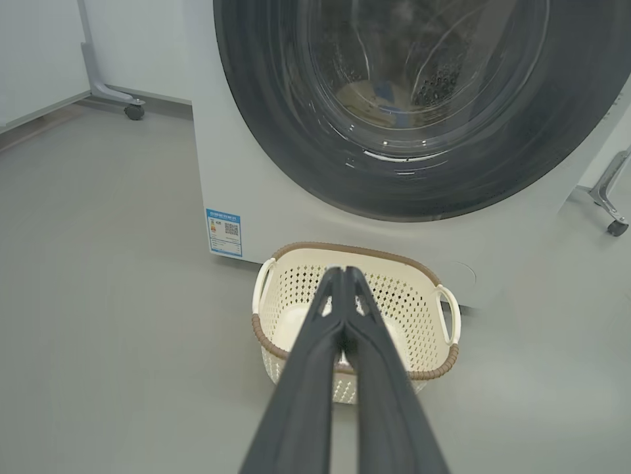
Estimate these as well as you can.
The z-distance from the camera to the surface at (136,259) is 70.5 cm.
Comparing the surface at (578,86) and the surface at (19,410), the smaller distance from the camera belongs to the surface at (578,86).
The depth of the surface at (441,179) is 45.3 cm.
